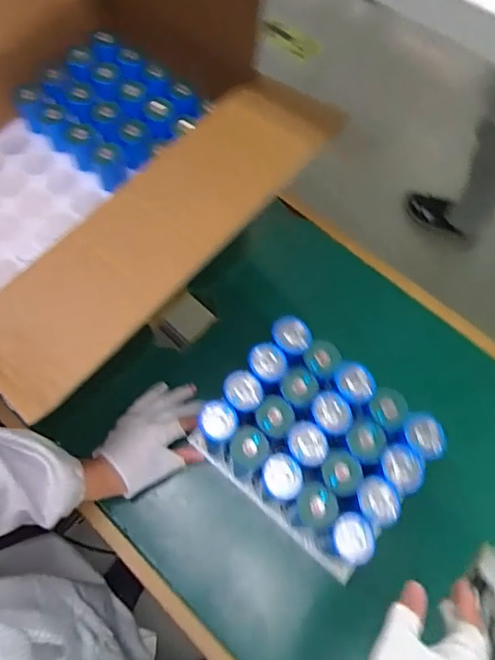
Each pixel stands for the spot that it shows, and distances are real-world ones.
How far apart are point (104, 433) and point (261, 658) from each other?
1.154 ft

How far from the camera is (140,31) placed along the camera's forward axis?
750mm

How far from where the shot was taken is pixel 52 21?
0.710 meters

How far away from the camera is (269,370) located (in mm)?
601

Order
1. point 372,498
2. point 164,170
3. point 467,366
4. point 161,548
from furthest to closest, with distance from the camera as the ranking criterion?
point 467,366 → point 161,548 → point 164,170 → point 372,498

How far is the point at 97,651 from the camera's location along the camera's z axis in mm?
554

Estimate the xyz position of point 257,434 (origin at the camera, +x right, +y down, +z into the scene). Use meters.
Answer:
(0.009, 0.107, 0.575)

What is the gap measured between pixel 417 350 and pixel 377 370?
0.203ft

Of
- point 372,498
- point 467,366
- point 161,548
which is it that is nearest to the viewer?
point 372,498

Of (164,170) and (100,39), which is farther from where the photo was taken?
(100,39)

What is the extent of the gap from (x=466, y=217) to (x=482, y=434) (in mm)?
1159

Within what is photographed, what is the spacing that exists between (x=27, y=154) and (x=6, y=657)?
603mm

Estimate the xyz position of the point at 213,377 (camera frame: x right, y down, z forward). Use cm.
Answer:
(-4.8, 6.4, 76.2)

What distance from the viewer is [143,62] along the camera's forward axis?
0.743 meters

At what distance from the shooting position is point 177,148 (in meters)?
0.627

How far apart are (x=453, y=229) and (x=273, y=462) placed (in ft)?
4.777

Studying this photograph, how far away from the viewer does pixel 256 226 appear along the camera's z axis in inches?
33.57

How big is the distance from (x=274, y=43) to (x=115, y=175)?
1.847 m

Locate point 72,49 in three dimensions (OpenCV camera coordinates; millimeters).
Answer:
(-250, -401, 739)

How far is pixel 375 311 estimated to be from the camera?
2.641 feet

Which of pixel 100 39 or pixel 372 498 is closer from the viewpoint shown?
pixel 372 498

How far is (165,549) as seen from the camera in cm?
70.1
